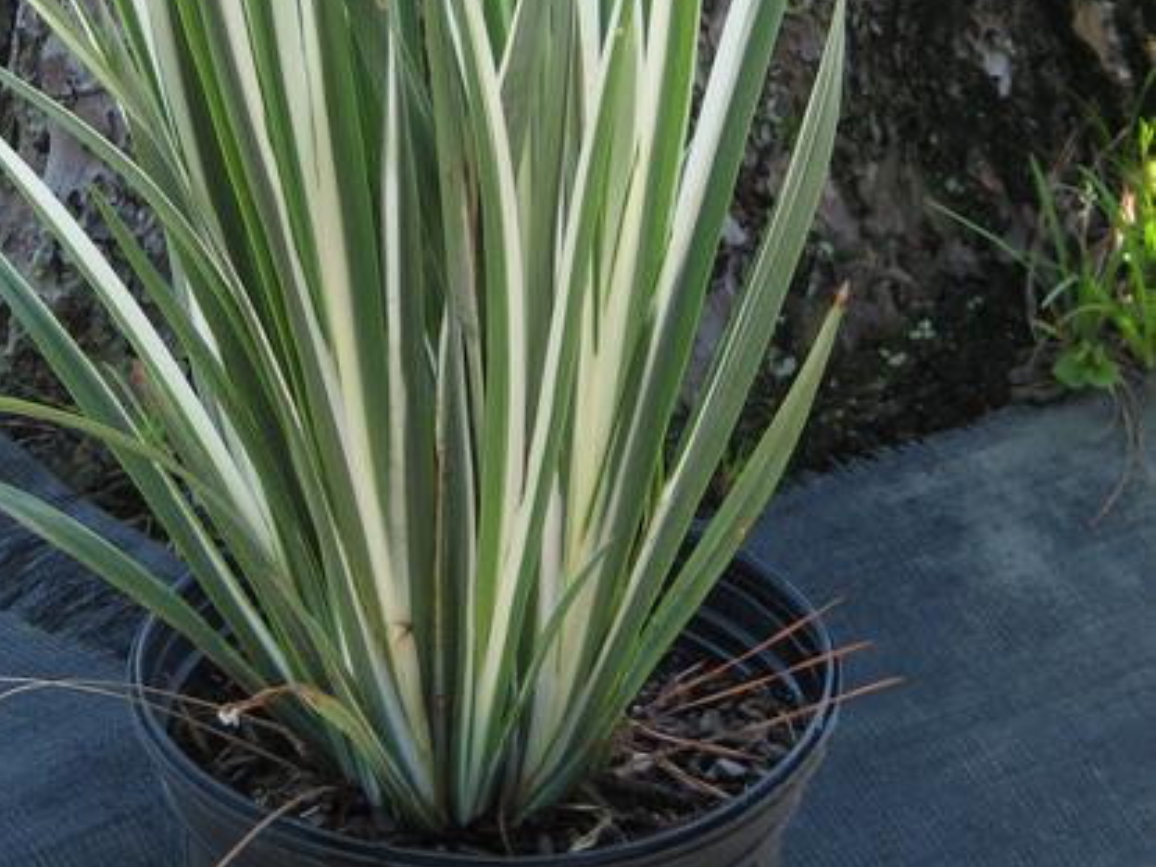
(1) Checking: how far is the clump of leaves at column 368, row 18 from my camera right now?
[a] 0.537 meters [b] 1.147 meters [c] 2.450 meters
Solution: [b]
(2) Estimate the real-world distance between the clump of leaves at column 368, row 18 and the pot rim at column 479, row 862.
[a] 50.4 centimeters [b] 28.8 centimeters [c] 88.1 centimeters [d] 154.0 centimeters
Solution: [b]
